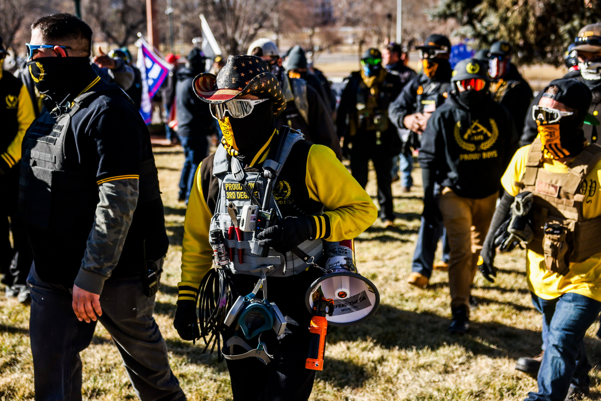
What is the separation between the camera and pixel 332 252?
2473mm

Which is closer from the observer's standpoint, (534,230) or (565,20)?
(534,230)

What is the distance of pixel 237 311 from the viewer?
2385mm

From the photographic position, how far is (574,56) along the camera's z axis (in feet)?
17.6

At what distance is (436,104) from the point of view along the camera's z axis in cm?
576

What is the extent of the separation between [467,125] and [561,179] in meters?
1.46

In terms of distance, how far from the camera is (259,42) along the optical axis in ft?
18.4

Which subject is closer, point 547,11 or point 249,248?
point 249,248

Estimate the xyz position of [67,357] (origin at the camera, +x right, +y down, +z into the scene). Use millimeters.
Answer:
(-1181, 798, 2697)

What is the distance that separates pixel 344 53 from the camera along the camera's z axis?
193 feet

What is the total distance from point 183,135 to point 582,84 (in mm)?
5963

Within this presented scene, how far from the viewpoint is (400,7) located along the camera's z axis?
105ft

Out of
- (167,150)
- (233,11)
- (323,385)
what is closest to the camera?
(323,385)

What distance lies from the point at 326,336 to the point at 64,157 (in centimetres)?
175

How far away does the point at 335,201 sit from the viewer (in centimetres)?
248

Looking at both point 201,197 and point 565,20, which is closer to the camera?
point 201,197

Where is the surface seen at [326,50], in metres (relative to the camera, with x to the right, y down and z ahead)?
(2.46, -14.03, 49.66)

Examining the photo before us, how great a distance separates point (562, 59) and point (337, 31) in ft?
130

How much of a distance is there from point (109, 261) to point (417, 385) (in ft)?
8.18

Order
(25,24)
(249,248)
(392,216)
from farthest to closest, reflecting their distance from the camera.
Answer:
(25,24) > (392,216) > (249,248)

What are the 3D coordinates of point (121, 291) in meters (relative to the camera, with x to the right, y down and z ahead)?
(-0.93, 0.47, 2.76)

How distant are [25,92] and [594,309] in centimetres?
464

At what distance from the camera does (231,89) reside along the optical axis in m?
2.33
